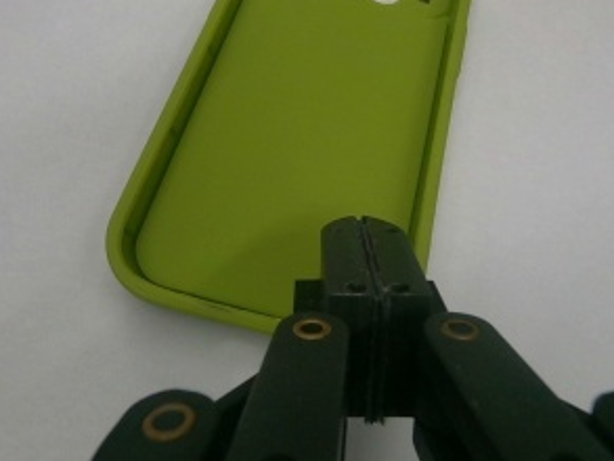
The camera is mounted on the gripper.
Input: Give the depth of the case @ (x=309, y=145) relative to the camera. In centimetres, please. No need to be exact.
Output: 12
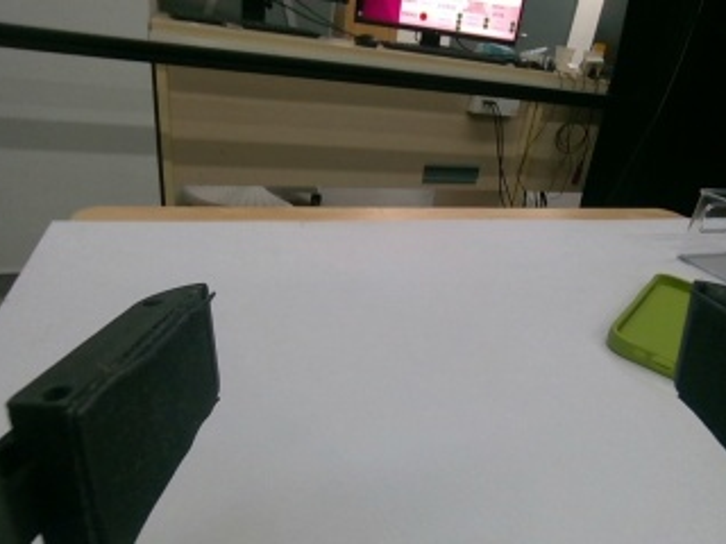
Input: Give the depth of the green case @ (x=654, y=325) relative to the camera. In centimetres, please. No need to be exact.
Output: 35
